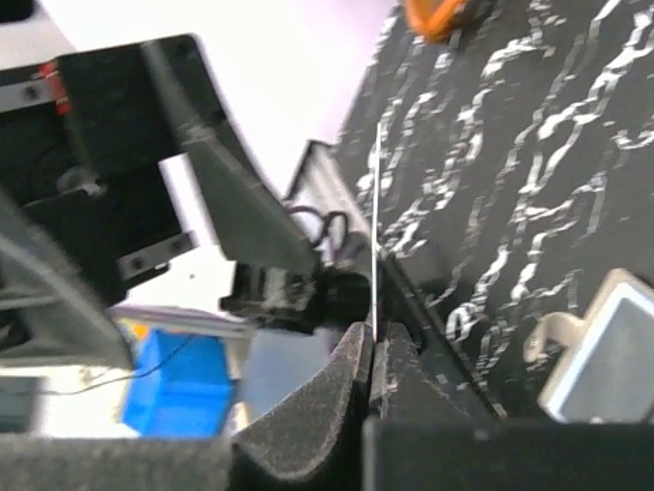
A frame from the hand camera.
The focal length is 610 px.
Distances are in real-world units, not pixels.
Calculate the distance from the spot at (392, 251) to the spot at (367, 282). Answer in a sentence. The distance is about 4.6 centimeters.
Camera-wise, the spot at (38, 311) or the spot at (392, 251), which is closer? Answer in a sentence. The spot at (38, 311) is closest.
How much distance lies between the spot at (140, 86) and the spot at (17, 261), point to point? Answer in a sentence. It's about 9.4 centimeters.
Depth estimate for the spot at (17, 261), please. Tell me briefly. 22.4 centimeters or so.
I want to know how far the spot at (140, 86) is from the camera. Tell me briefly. Around 27.6 centimeters.
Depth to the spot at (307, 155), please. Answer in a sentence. That's 86.8 centimeters.
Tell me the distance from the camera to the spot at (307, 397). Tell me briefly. 9.4 centimeters or so.
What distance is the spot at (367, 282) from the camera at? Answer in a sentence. I'd say 59.2 centimeters.
